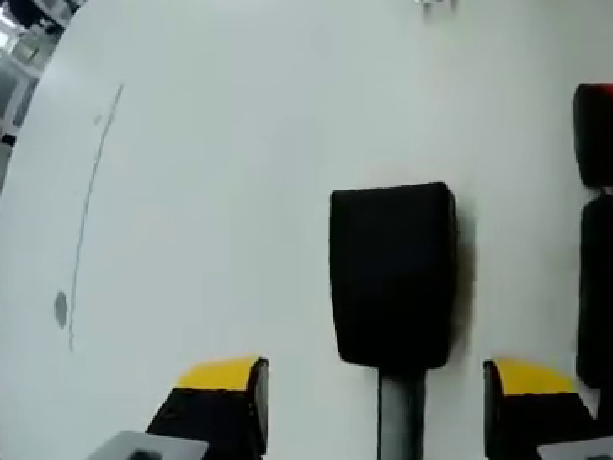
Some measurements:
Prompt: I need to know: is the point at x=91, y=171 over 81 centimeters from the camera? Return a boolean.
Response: false

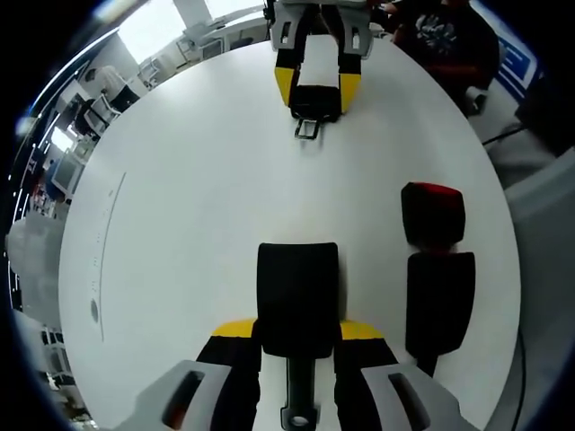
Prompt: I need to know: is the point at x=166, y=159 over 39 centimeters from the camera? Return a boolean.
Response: false

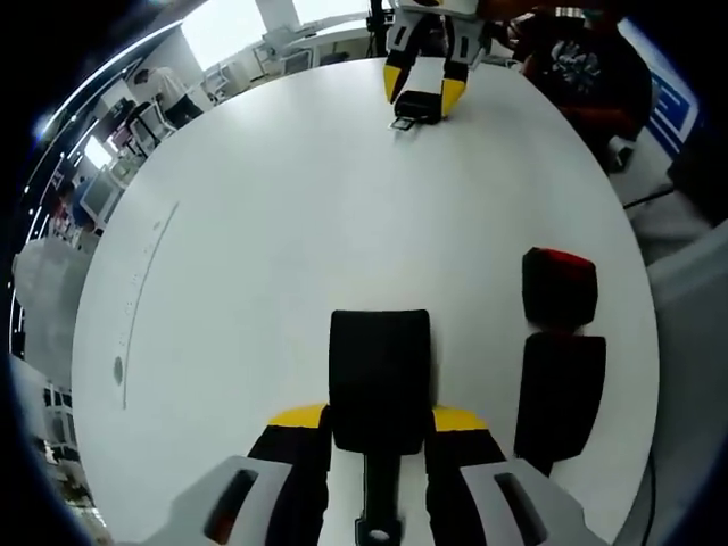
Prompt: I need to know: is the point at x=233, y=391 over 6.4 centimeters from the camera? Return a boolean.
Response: true

